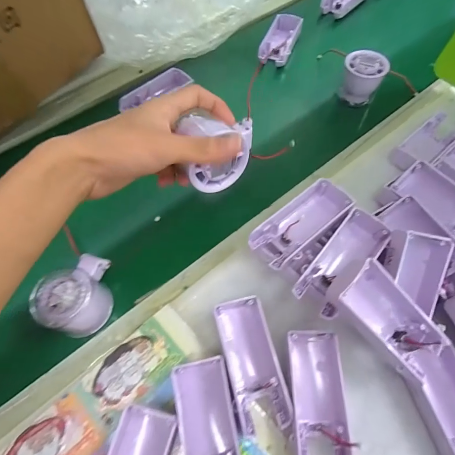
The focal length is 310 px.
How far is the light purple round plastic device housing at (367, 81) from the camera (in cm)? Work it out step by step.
Edges: (361, 49), (361, 105)
Actual size ≈ 8.3 cm
Apparent size = 105 - 49 = 56 px
Depth = focal length · actual size / apparent size = 310 · 8.3 / 56 = 45.9 cm
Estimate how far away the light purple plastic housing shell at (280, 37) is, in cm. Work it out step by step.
Edges: (288, 13), (265, 63)
Actual size ≈ 9.2 cm
Apparent size = √((288 - 265)² + (63 - 13)²) = 55 px
Depth = focal length · actual size / apparent size = 310 · 9.2 / 55 = 51.9 cm
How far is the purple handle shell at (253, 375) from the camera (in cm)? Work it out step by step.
Edges: (254, 296), (289, 439)
Actual size ≈ 13.2 cm
Apparent size = √((289 - 254)² + (439 - 296)²) = 147 px
Depth = focal length · actual size / apparent size = 310 · 13.2 / 147 = 27.8 cm
